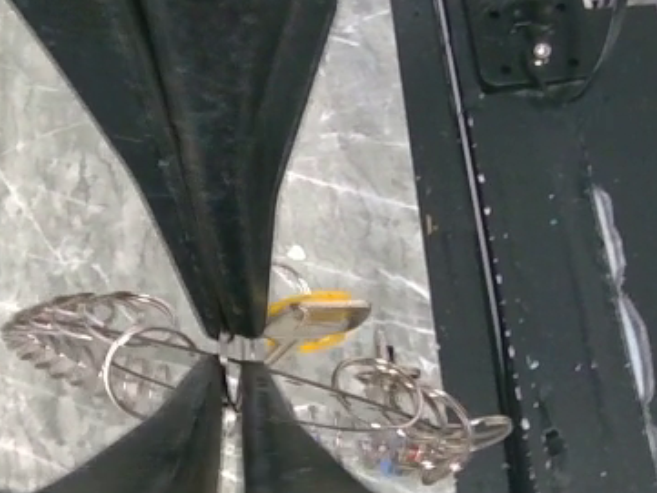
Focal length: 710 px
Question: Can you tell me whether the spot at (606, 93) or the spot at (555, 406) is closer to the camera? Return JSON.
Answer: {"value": "spot at (555, 406)"}

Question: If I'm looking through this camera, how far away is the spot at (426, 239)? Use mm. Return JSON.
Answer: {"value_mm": 427}

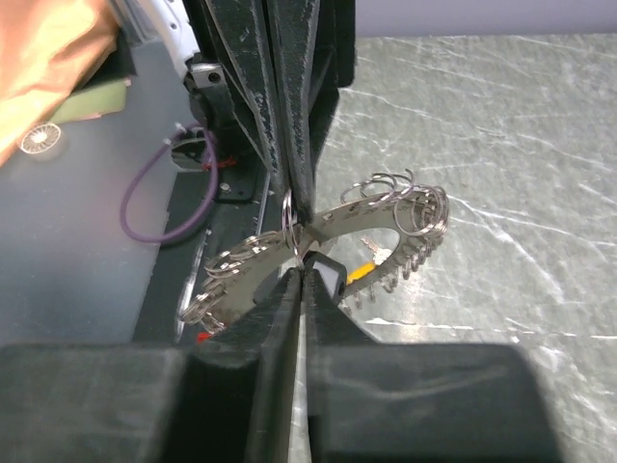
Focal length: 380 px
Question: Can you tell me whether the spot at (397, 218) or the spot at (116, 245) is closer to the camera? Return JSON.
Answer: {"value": "spot at (397, 218)"}

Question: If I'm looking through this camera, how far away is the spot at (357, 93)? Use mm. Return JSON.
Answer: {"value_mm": 590}

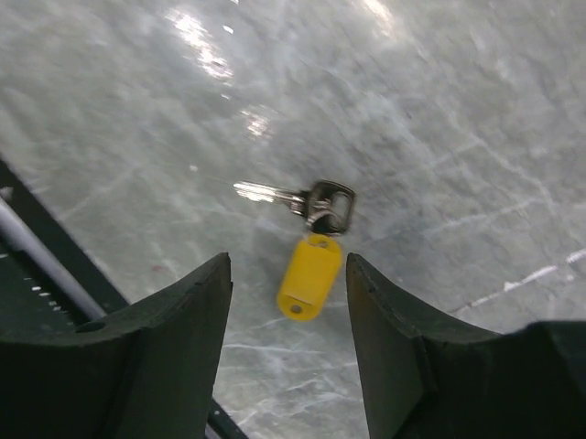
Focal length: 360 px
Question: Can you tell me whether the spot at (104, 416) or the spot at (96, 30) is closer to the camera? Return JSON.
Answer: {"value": "spot at (104, 416)"}

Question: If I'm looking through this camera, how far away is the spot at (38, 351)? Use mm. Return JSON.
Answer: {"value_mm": 43}

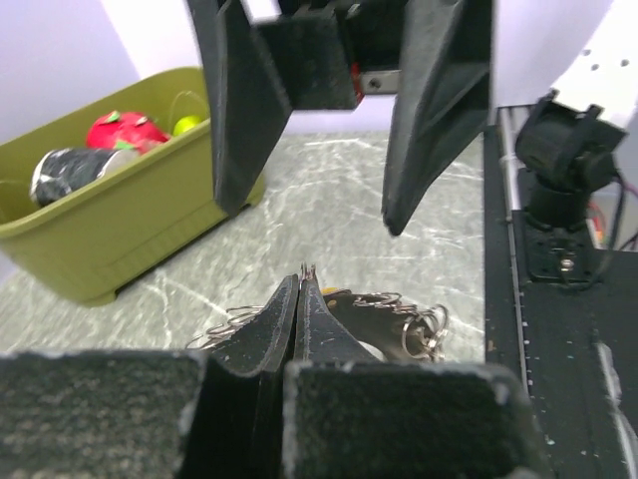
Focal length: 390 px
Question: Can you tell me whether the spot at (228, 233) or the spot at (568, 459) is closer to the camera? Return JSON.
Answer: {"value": "spot at (568, 459)"}

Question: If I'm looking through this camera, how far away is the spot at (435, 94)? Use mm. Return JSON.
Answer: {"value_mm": 131}

